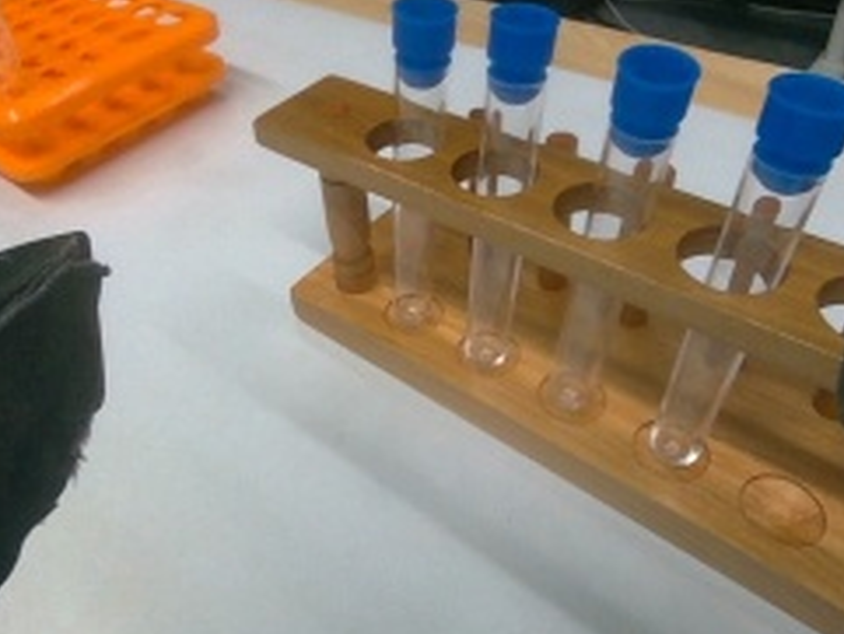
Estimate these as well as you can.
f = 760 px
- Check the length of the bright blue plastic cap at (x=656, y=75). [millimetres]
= 22
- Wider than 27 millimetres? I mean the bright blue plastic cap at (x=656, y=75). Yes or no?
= no
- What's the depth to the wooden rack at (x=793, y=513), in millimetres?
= 191
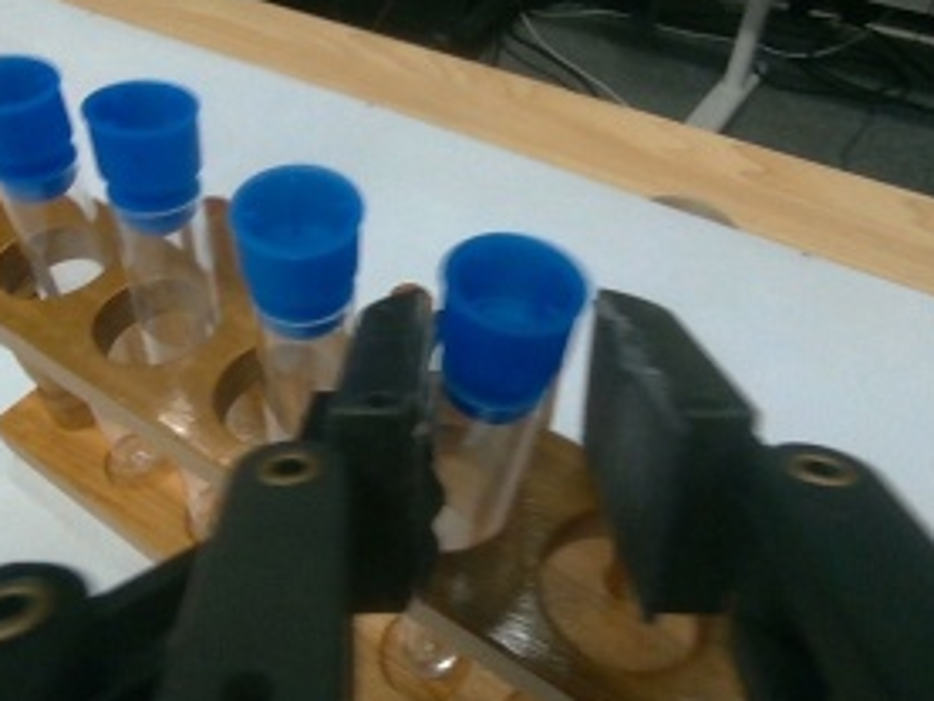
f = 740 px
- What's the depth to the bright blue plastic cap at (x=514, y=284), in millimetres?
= 72
